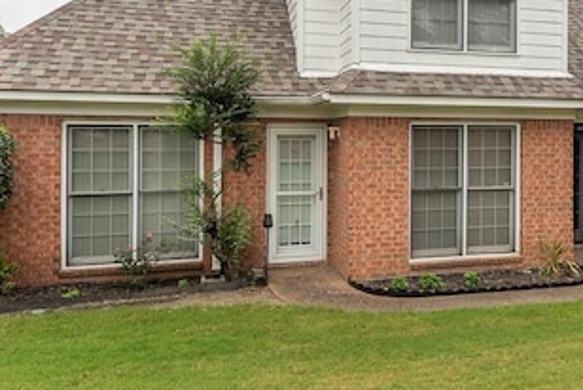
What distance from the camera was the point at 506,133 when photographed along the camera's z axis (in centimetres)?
809

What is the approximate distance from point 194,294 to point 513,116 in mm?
5095

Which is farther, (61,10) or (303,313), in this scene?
(61,10)

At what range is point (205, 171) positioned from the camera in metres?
8.60

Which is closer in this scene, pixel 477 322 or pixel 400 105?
pixel 477 322

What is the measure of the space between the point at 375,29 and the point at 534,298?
13.9 ft

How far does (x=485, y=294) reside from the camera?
730cm

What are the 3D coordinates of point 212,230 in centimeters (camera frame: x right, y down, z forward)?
(-101, 45, 815)

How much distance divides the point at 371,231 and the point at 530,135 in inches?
111

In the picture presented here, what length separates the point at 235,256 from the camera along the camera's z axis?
27.5 feet

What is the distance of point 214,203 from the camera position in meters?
8.38

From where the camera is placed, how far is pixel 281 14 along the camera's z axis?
32.4 feet

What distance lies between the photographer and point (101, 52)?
8652mm

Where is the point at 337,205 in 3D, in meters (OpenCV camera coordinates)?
(0.73, 0.14, 8.49)

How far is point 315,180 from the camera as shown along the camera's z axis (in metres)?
9.05

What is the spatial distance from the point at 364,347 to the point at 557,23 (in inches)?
228

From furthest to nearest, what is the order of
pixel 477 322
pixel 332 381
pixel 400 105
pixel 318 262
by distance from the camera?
pixel 318 262 → pixel 400 105 → pixel 477 322 → pixel 332 381

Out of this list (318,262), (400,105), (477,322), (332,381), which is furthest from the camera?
(318,262)

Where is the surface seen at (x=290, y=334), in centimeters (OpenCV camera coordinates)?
(4, 143, 620)

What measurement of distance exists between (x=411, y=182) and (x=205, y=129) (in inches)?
116

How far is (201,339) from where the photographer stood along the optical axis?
20.2 feet

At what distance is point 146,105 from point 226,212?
187 cm

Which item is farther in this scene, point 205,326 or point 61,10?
point 61,10
